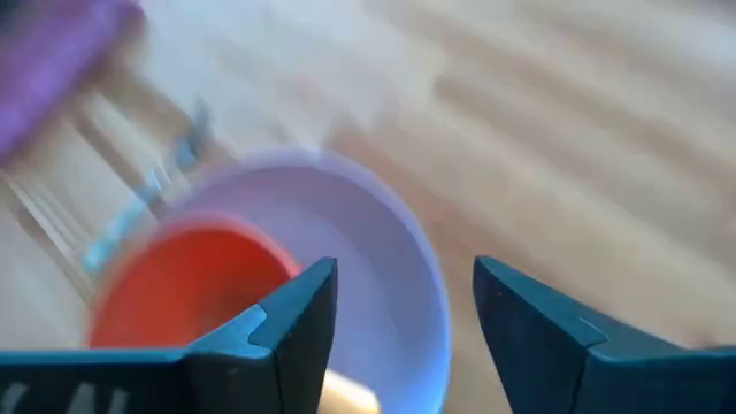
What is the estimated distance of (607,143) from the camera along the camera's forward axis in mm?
260

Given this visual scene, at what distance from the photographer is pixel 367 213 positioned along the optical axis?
0.924ft

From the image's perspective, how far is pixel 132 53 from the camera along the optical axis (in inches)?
15.52

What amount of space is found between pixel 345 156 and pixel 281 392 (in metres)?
0.255

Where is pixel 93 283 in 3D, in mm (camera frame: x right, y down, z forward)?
(-254, 67, 336)

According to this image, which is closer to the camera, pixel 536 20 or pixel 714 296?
pixel 714 296

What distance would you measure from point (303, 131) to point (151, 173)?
15.5 centimetres

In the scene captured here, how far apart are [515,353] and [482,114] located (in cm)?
23.6

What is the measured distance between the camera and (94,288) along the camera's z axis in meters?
0.335

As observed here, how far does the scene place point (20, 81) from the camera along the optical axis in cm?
41.1

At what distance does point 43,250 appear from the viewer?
0.360 metres

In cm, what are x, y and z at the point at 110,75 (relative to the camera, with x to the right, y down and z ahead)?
(-28.0, -14.2, 39.4)

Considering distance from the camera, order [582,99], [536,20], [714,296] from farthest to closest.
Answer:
1. [536,20]
2. [582,99]
3. [714,296]

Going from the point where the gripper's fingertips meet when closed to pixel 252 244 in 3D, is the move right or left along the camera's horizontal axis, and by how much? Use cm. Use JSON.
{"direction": "left", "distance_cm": 8.5}

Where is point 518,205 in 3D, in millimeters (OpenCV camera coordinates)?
(102, -3, 264)

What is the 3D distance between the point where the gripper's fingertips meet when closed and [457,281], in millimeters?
163

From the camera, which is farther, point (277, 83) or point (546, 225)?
point (277, 83)

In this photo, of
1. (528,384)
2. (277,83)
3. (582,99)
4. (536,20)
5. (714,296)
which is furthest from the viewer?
(277,83)

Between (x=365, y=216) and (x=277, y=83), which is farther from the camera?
(x=277, y=83)

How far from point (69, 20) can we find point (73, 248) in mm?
262

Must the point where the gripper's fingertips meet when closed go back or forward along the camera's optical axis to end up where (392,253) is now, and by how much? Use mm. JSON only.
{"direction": "forward", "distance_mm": 165}

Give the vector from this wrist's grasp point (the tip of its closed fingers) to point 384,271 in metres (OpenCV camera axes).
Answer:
(-0.003, 0.028, 0.166)

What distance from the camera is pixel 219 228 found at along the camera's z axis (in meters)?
0.226

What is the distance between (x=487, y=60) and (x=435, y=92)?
0.048m

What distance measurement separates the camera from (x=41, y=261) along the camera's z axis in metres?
0.357

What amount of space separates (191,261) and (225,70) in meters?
0.201

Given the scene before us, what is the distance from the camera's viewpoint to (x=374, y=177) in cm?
29.4
